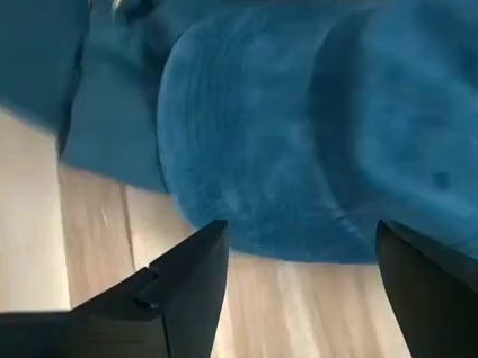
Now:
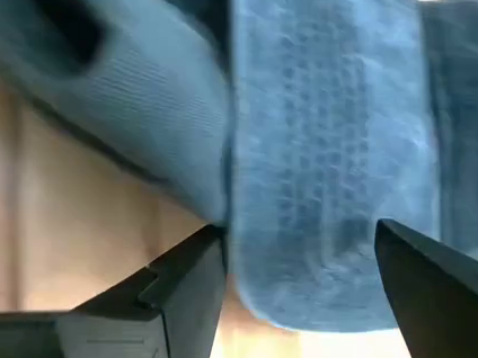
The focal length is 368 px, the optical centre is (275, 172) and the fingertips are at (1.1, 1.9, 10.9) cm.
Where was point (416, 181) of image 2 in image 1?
[295, 163]
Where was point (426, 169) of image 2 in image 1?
[304, 154]
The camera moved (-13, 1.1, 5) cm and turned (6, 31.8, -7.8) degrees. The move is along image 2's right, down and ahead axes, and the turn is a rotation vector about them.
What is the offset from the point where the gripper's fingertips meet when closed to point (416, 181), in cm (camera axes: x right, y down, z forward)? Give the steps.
Match in image 1: (295, 163)
Lens distortion: small
With the camera's turn undone = (295, 163) rotated by (-6, -31.8, 7.8) degrees = (72, 192)
Shift in x = 72 - 416 = -344 px
Pixels from centre = 72 - 275 = -203 px
Depth = (focal length * move right - pixels from centre * move ahead) / shift = (368 * (-13) - (-203) * 5) / (-344) = (-4784 - (-1015)) / (-344) = -3769 / (-344) = 11.0 cm
Right of the camera = (x - centre x) * depth / focal length = (416 - 275) * 11.0 / 368 = 4.2 cm
Down from the camera = (y - centre y) * depth / focal length = (181 - 172) * 11.0 / 368 = 0.3 cm
From the fingertips = (right, down, depth) - fingertips = (4.2, 0.3, 11.0) - (1.1, 1.9, 10.9) = (3.1, -1.6, 0.1) cm
Between the fingers? maybe
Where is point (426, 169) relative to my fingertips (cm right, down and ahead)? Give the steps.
Match in image 1: (304, 154)
Lens distortion: small
With the camera's turn undone = (304, 154) rotated by (-6, -31.8, 7.8) degrees = (85, 183)
Shift in x = 85 - 426 = -341 px
Pixels from centre = 85 - 275 = -190 px
Depth = (focal length * move right - pixels from centre * move ahead) / shift = (368 * (-13) - (-190) * 5) / (-341) = (-4784 - (-950)) / (-341) = -3834 / (-341) = 11.2 cm
Right of the camera = (x - centre x) * depth / focal length = (426 - 275) * 11.2 / 368 = 4.6 cm
Down from the camera = (y - centre y) * depth / focal length = (169 - 172) * 11.2 / 368 = -0.1 cm
From the fingertips = (right, down, depth) - fingertips = (4.6, -0.1, 11.2) - (1.1, 1.9, 10.9) = (3.5, -2.0, 0.3) cm
Between the fingers? maybe
